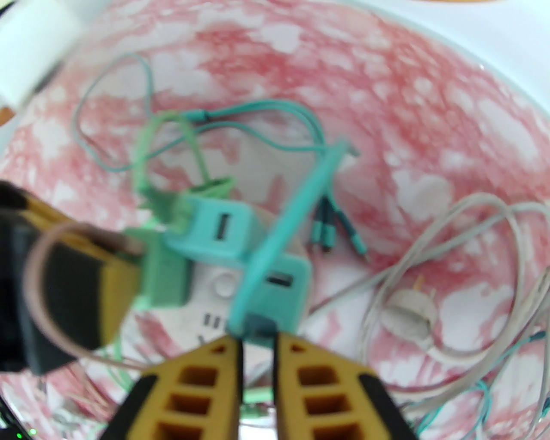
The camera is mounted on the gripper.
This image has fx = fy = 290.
| pixel (x=360, y=186) distance from lens | 190 millimeters |
| line length pixel (x=62, y=123) to pixel (x=104, y=405) | 311 millimeters |
| d(pixel (x=360, y=186), pixel (x=38, y=187)) | 330 millimeters |
| depth of pixel (x=80, y=96) | 270 millimeters |
| camera-to-pixel (x=62, y=123) distance | 267 millimeters |
